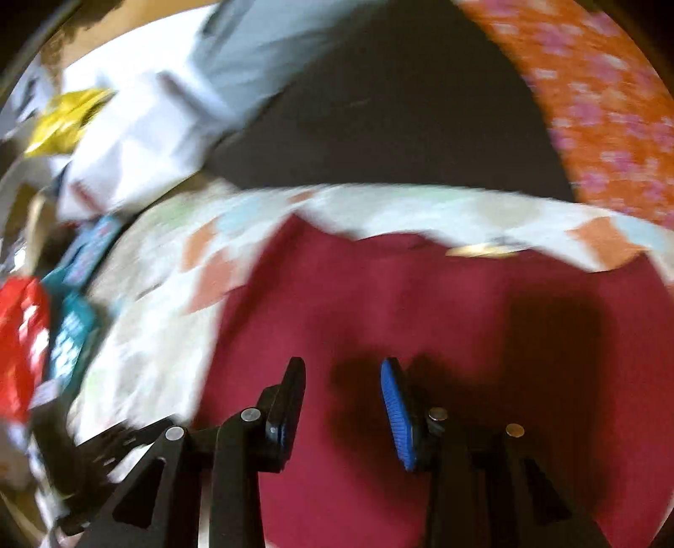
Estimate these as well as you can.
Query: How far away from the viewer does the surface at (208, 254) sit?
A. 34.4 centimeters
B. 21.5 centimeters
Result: A.
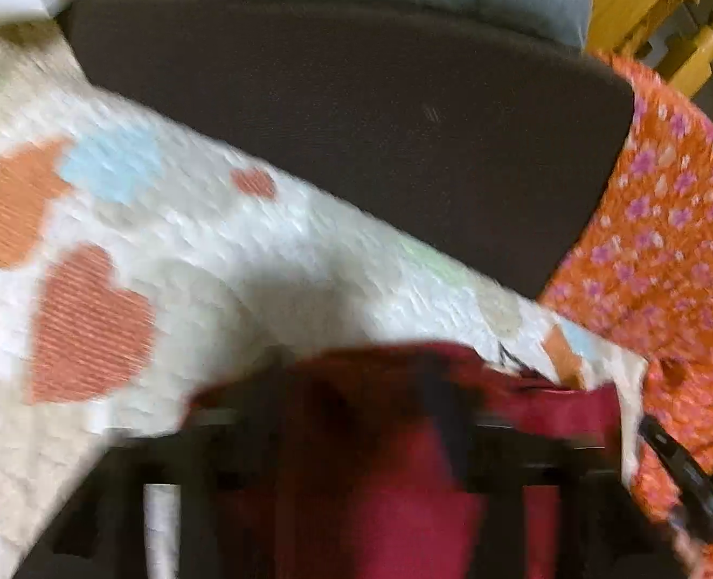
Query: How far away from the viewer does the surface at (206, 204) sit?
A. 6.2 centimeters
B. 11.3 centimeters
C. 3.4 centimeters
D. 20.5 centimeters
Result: D.
